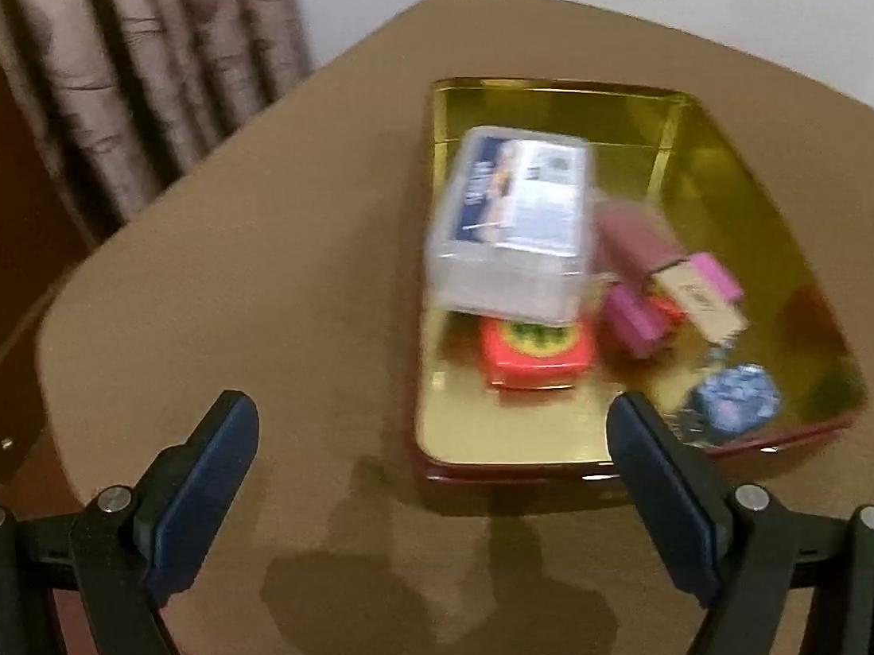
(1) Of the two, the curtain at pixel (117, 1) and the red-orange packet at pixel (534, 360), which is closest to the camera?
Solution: The red-orange packet
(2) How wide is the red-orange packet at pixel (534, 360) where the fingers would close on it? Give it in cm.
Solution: 2.6 centimetres
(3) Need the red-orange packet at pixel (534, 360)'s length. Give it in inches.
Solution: 1.8 inches
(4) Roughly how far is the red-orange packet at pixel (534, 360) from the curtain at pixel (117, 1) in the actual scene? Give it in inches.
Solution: 26.0 inches
